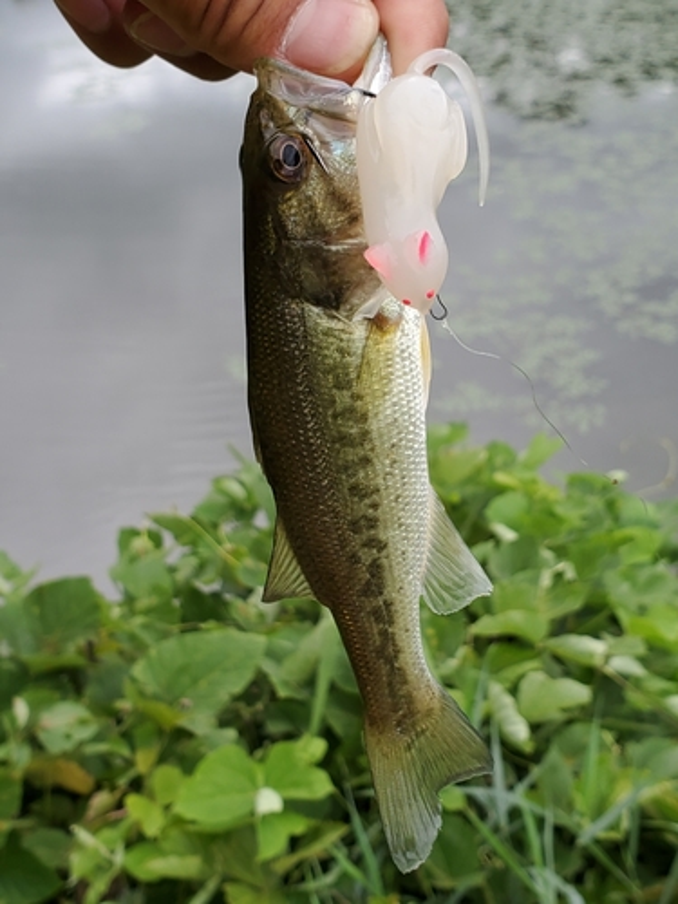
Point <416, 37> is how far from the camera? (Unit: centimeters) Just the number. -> 39.7
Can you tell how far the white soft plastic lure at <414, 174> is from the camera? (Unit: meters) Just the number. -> 0.327
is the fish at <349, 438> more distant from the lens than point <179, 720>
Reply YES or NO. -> NO
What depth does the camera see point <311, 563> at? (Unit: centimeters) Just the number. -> 38.3
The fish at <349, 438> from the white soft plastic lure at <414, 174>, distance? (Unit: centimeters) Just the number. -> 7.8
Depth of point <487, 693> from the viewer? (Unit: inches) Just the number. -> 21.6
